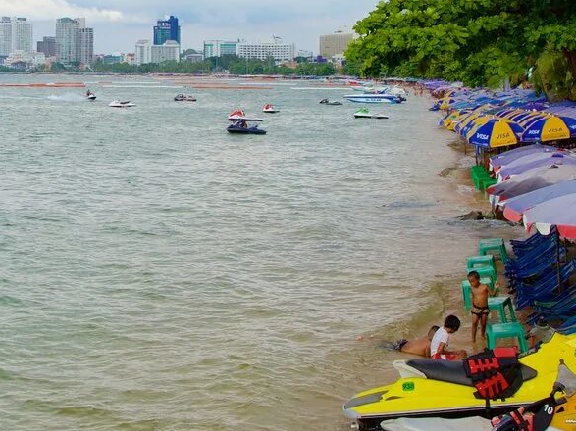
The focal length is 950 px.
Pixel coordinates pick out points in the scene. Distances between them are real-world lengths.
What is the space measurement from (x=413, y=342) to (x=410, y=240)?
9.52 meters

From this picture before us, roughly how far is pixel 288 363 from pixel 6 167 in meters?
31.9

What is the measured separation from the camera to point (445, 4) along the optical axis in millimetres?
20272

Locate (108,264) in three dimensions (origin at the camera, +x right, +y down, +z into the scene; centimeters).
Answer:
(-400, 112, 2112)

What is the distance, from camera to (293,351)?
577 inches

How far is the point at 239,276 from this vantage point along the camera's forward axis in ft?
65.7

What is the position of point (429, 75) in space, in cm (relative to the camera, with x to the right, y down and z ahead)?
(290, -297, 2076)

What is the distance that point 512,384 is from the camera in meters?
9.71

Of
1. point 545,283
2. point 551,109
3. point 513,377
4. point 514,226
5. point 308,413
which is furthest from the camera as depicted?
point 551,109

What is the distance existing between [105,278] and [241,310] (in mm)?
3874

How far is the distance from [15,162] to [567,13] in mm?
31830

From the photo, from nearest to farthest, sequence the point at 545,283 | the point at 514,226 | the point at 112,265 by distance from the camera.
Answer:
the point at 545,283 < the point at 112,265 < the point at 514,226

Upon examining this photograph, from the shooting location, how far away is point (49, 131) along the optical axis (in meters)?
68.3

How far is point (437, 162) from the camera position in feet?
151

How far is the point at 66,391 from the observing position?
42.0ft

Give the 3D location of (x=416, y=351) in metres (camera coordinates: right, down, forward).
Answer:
(1.75, 1.89, 14.30)

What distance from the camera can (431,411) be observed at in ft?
35.0

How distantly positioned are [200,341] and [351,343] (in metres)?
2.30

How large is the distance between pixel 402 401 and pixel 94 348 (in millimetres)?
5653

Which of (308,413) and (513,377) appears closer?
(513,377)

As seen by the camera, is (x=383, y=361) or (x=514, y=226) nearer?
(x=383, y=361)

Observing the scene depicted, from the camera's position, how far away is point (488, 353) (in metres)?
10.2

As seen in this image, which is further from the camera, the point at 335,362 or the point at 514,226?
the point at 514,226
